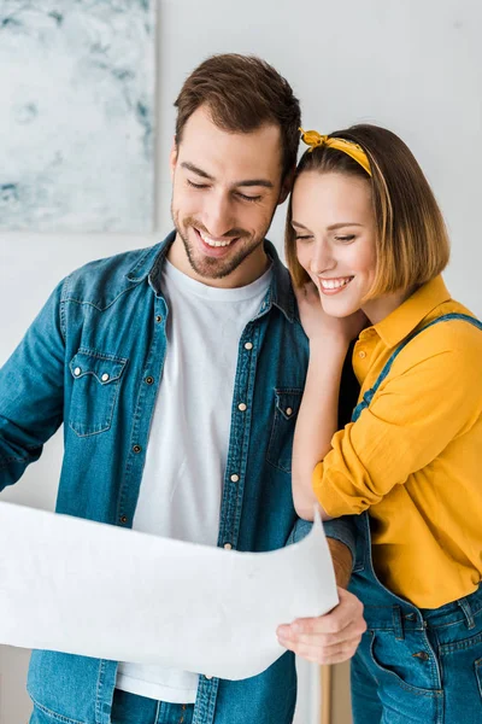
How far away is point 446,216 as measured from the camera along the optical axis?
2367 mm

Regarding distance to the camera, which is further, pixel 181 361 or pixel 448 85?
pixel 448 85

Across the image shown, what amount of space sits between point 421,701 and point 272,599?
0.43 metres

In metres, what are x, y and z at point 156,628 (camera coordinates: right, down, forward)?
(-0.10, 0.31, 0.99)

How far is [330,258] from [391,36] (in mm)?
1345

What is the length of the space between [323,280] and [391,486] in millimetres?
306

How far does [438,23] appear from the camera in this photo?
227 centimetres

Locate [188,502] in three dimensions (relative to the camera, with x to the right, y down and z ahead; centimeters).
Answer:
(-8, 20, 121)

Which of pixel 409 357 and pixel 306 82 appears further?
pixel 306 82

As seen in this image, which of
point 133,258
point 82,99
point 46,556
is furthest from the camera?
point 82,99

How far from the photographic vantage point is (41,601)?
39.2 inches

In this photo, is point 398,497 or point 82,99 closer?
point 398,497

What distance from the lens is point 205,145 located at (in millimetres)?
1208

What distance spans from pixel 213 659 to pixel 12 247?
151 cm

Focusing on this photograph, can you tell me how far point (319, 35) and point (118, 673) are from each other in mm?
1722

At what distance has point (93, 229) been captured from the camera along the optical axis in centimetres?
225

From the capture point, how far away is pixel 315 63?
2254 mm

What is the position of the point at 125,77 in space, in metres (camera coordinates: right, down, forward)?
(-0.30, -0.74, 2.19)

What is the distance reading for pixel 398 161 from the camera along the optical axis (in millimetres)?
1147

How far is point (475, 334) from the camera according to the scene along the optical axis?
1.13 meters

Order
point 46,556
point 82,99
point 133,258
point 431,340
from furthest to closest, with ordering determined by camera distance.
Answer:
1. point 82,99
2. point 133,258
3. point 431,340
4. point 46,556

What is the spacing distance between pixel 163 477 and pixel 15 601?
0.94 feet

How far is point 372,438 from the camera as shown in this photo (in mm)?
1083
